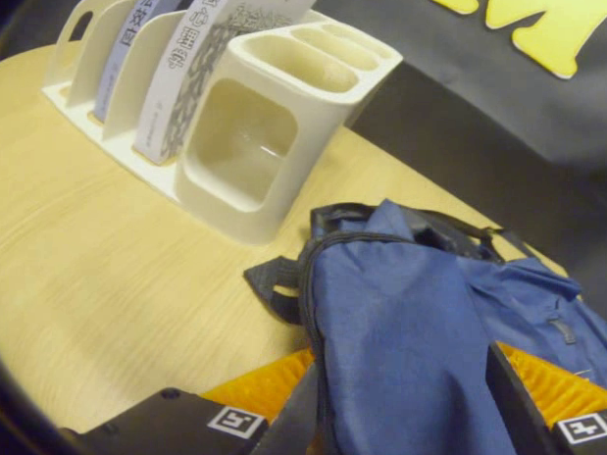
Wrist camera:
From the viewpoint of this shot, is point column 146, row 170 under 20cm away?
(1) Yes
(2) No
(2)
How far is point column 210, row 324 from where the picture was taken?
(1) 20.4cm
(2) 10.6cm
(1)
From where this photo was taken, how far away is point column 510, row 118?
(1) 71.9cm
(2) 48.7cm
(2)
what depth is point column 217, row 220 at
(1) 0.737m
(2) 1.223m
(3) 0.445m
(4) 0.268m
(4)
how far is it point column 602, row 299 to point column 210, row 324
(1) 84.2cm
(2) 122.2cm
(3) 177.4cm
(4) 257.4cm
(1)
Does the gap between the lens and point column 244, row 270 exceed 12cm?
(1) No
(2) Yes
(2)
